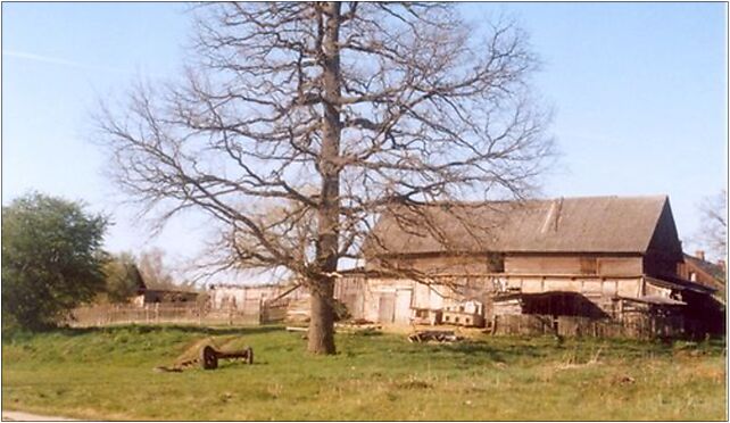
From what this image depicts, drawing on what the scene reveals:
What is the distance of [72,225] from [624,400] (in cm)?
1400

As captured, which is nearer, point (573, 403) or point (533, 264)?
point (573, 403)

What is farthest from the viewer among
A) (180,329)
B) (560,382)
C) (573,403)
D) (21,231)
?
(180,329)

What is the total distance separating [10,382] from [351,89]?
10.4 m

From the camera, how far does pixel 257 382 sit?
16344mm

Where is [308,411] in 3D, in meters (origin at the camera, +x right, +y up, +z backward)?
(-0.87, -3.10, -13.24)

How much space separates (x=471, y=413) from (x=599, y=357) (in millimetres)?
10445

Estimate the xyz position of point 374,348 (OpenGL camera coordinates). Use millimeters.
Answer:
(262, -3712, -23094)

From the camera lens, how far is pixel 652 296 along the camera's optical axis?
33.8 m

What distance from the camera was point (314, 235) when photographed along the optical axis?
2067cm

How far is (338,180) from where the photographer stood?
67.5 ft

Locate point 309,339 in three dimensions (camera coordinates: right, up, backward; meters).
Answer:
(-1.45, -3.37, -22.42)

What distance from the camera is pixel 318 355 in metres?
22.0

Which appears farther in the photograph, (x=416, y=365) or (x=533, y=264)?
(x=533, y=264)

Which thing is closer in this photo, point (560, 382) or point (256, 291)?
point (560, 382)

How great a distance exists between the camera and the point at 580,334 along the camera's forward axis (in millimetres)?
31422

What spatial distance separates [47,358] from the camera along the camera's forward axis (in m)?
19.9

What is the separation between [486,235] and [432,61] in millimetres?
6652

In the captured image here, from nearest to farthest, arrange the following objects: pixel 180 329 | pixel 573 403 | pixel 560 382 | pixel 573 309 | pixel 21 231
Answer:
1. pixel 573 403
2. pixel 560 382
3. pixel 21 231
4. pixel 180 329
5. pixel 573 309

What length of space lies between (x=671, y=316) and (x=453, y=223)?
566 inches

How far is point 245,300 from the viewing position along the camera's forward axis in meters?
24.4

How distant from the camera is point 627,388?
1473 cm

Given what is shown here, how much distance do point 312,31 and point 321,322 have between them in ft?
24.7
